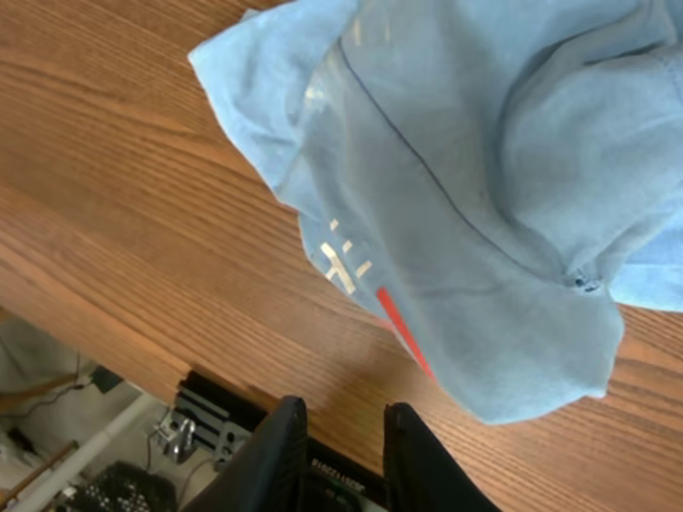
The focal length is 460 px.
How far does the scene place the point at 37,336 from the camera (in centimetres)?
194.7

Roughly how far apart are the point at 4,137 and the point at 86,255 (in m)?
0.11

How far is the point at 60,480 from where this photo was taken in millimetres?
1417

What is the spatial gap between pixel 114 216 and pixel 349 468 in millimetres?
276

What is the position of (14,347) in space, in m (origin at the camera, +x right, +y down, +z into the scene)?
(-1.444, 0.406, 2.045)

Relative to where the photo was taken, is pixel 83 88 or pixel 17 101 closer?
pixel 83 88

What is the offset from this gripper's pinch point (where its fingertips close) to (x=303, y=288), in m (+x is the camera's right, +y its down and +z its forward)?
(-0.027, -0.011, 0.234)

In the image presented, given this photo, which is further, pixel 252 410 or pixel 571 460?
pixel 252 410

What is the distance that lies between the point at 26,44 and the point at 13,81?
1.36 inches

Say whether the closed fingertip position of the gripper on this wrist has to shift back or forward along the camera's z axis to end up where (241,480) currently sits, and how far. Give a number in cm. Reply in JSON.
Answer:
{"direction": "back", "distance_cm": 3.3}

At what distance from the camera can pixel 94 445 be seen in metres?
1.58

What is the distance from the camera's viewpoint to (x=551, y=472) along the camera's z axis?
0.32 meters

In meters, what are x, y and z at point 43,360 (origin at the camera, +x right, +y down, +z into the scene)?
(-1.293, 0.454, 2.006)

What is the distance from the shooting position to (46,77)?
33.8 cm

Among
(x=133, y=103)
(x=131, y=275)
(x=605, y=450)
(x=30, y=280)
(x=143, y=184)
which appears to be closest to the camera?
(x=605, y=450)

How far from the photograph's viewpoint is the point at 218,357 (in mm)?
388

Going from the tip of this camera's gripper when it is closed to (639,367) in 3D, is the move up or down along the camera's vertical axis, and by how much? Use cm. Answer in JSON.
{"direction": "down", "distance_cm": 3.2}

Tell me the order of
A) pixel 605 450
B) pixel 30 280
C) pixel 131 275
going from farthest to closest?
pixel 30 280, pixel 131 275, pixel 605 450

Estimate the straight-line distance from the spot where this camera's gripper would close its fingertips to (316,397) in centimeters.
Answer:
28.3

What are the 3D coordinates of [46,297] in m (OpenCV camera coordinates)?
(-0.281, 0.040, 0.440)

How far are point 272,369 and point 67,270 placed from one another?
208 millimetres

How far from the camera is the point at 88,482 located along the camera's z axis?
5.874ft

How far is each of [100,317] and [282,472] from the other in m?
0.40

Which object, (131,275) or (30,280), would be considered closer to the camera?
(131,275)

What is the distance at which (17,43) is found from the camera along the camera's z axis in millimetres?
336

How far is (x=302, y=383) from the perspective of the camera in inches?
14.38

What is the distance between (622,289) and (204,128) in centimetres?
27.2
